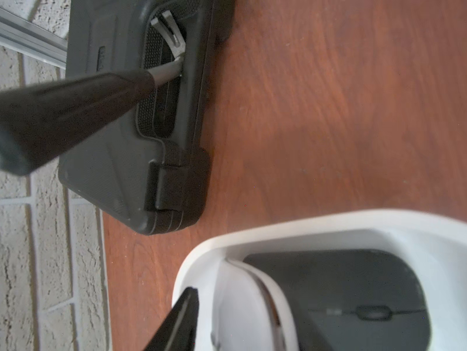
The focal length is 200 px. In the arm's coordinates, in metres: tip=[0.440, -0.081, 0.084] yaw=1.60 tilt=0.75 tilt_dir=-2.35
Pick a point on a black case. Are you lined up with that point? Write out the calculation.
Black case: pixel (138, 168)
Spot straight below the gripper: (286, 252)
Offset right in the image ≈ -0.092 m
Offset up in the image ≈ 0.062 m
Image right, in the arm's axes = (cos(yaw), sin(yaw)) = (cos(1.60), sin(1.60)) = (-0.029, 1.000)
Image up, in the arm's axes = (-sin(yaw), cos(yaw)) = (-1.000, -0.029)
Move = offset right · image right + offset up · image up = -0.092 · (-0.029, 1.000) + 0.062 · (-1.000, -0.029) = (-0.059, -0.094) m
Target = tip + move = (0.440, -0.081) + (-0.059, -0.094) = (0.381, -0.175) m
Distance to move = √((-0.059)² + (-0.094)²) = 0.111 m
Lined up (within 0.02 m)? 0.111 ≥ 0.02, so no
